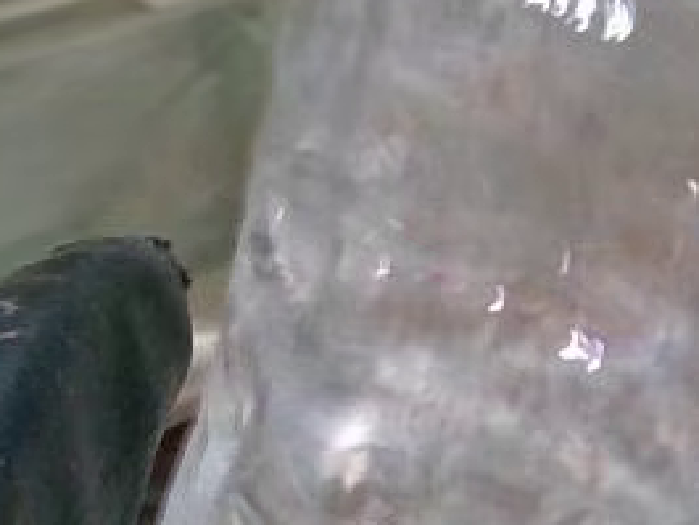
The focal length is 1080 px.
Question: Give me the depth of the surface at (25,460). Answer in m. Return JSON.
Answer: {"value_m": 0.068}

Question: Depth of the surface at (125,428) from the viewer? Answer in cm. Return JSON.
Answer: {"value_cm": 9.3}

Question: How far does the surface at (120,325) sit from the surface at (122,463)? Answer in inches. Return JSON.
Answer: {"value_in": 0.5}

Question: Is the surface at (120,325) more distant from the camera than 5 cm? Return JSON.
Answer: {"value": true}

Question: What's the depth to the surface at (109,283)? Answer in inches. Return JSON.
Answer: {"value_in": 3.5}

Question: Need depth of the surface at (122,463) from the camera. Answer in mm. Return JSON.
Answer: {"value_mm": 93}

